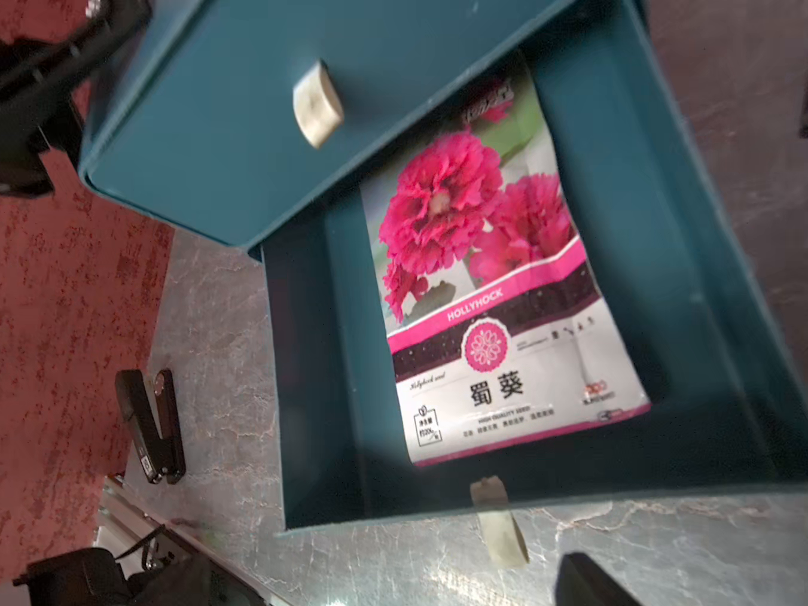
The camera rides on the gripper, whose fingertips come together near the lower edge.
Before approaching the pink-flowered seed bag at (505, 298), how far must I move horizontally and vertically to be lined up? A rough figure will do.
Move 59 mm right and 24 mm up.

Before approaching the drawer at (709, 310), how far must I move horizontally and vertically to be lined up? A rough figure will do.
Move 126 mm right and 33 mm up.

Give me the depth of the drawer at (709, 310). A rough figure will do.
It's roughly 153 mm from the lens.

